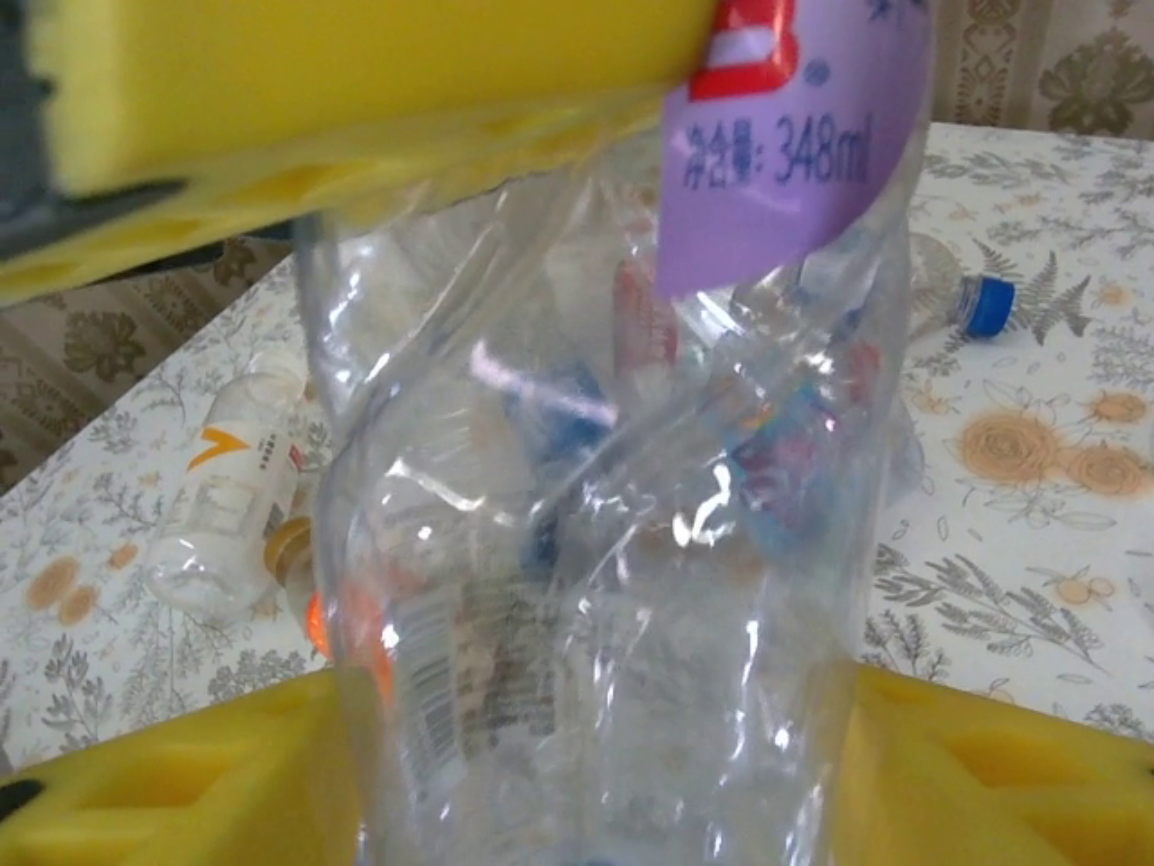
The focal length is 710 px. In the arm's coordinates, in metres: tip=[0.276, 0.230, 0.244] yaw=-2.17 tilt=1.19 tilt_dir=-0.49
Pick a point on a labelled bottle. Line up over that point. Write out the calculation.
Labelled bottle: pixel (206, 569)
Spot straight below the gripper: (591, 700)
Error right in the image ≈ -0.260 m
Error up in the image ≈ 0.166 m
Image right, in the arm's axes = (cos(yaw), sin(yaw)) = (cos(-2.17), sin(-2.17)) = (-0.564, -0.826)
Image up, in the arm's axes = (-sin(yaw), cos(yaw)) = (0.826, -0.564)
Move = error right × image right + error up × image up = -0.260 × (-0.564, -0.826) + 0.166 × (0.826, -0.564) = (0.284, 0.121) m
New position = tip + move = (0.276, 0.230) + (0.284, 0.121) = (0.560, 0.351) m
Distance to move = √(0.284² + 0.121²) = 0.309 m
Lined up to begin with (within 0.02 m)? 0.309 ≥ 0.02, so no
